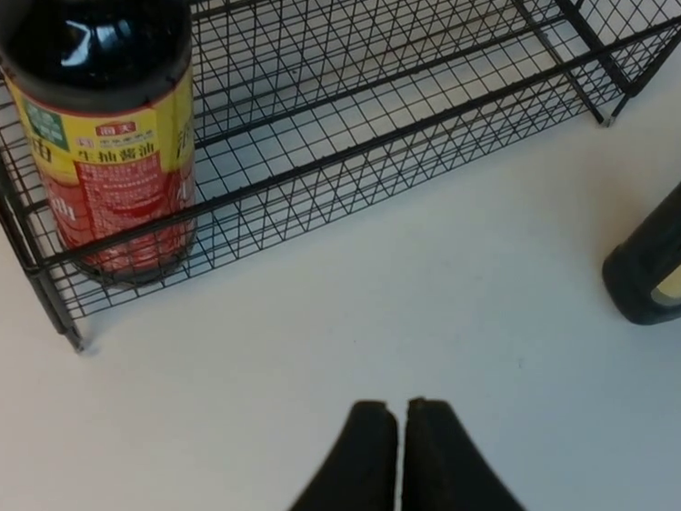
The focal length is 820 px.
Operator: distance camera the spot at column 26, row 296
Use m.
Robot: 0.439 metres
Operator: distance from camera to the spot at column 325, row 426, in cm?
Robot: 43.2 centimetres
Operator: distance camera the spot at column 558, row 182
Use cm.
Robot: 52.7 centimetres
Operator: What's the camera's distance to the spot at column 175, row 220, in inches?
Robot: 14.1 inches
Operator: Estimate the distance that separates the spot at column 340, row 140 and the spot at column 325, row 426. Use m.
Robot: 0.178 metres
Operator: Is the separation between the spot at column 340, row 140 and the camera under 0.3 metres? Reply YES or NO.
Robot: NO
